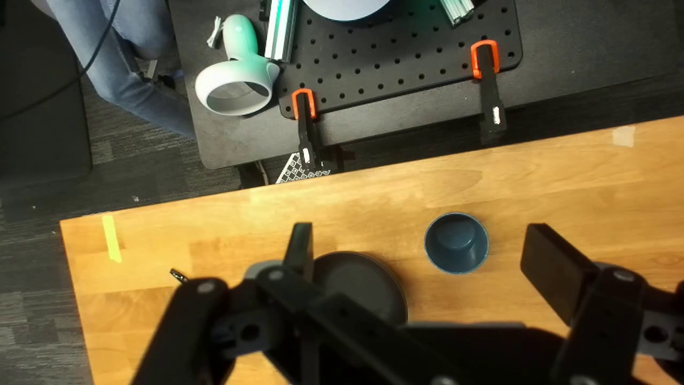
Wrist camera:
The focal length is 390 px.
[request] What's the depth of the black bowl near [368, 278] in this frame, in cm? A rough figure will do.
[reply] 60
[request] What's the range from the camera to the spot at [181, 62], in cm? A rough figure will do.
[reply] 58
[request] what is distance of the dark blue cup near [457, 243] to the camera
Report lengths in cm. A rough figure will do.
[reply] 56
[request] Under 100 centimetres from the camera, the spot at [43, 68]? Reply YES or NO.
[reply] NO.
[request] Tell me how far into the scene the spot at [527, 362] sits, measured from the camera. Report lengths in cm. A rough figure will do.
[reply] 8
